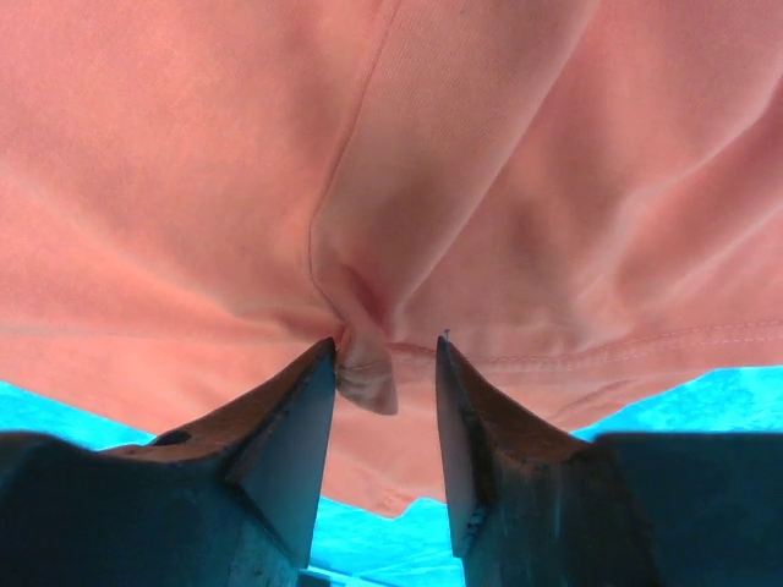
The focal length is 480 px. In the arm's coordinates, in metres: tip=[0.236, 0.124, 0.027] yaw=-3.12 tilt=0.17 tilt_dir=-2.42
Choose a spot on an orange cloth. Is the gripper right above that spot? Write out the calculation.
Orange cloth: at (242, 180)
Where the gripper would land: (382, 338)
Gap right in the image ≈ -0.033 m
Gap up in the image ≈ 0.055 m
Image right, in the arm's axes = (cos(yaw), sin(yaw)) = (cos(-3.12), sin(-3.12)) = (-1.000, -0.022)
Image up, in the arm's axes = (-sin(yaw), cos(yaw)) = (0.022, -1.000)
Move = gap right · image right + gap up · image up = -0.033 · (-1.000, -0.022) + 0.055 · (0.022, -1.000) = (0.034, -0.054) m
Target = tip + move = (0.236, 0.124) + (0.034, -0.054) = (0.270, 0.070) m
Length of the move = √(0.034² + (-0.054)²) = 0.064 m
Lined up (within 0.02 m)? 0.064 ≥ 0.02, so no
